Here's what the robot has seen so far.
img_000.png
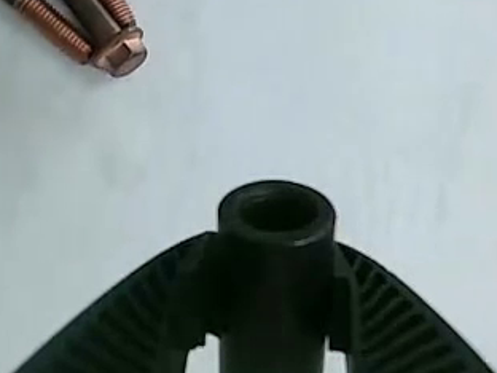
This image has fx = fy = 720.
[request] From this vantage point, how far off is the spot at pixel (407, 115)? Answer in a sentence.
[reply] The spot at pixel (407, 115) sits 0.282 meters from the camera.
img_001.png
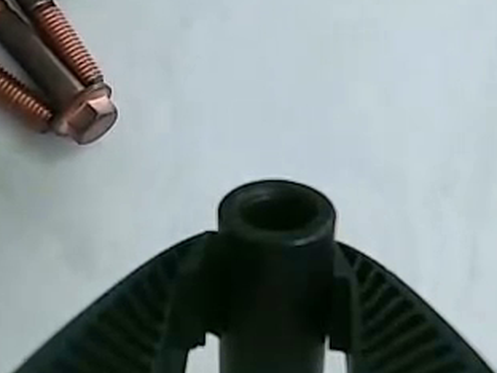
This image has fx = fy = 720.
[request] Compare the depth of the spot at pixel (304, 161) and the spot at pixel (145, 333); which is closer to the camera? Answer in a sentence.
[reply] When the spot at pixel (304, 161) and the spot at pixel (145, 333) are compared by distance to the camera, the closer is the spot at pixel (145, 333).
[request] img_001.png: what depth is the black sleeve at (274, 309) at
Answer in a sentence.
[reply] As far as I can tell, the black sleeve at (274, 309) is 0.123 meters from the camera.
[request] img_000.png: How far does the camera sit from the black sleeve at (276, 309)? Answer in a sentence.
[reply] The estimated depth of the black sleeve at (276, 309) from the camera is 0.124 meters.
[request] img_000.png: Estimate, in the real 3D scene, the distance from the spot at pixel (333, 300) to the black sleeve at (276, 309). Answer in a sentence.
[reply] The actual distance between the spot at pixel (333, 300) and the black sleeve at (276, 309) is close to 0.012 meters.
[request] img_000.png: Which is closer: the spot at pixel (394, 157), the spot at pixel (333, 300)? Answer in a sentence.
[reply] Between the spot at pixel (394, 157) and the spot at pixel (333, 300), the one closer to the camera is the spot at pixel (333, 300).
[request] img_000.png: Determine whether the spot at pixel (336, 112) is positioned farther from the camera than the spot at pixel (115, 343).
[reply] yes
